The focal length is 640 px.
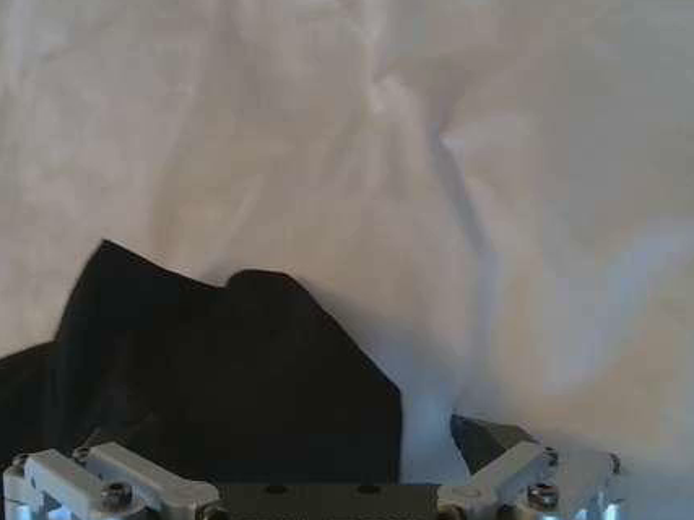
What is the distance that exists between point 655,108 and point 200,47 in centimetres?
28.6

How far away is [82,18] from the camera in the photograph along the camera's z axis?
1.685 feet

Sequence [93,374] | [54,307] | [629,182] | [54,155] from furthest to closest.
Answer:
1. [54,155]
2. [54,307]
3. [93,374]
4. [629,182]

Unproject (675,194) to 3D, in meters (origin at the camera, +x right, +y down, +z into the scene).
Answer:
(0.107, -0.022, 0.222)

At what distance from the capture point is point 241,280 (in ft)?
0.93

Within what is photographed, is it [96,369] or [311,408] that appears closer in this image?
[311,408]

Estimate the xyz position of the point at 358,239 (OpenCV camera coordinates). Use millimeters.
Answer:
(4, -8, 270)

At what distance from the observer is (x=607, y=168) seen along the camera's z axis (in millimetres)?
237

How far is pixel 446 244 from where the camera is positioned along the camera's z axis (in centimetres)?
24.6

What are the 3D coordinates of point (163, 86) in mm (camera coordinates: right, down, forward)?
(-122, -115, 414)

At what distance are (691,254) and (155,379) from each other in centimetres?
20.1

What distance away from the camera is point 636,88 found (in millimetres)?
254

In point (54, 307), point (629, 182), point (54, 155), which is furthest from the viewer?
point (54, 155)

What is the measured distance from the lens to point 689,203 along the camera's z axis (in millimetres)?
219

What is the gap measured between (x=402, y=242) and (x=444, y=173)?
0.117 ft

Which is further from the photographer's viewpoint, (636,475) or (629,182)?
(629,182)

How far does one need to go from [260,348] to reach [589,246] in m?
0.13

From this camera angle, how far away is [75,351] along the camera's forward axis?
0.27 m

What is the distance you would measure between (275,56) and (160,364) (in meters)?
0.21

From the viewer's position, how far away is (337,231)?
27.9 cm

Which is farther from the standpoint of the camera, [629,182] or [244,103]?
[244,103]

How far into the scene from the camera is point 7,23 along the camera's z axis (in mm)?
592
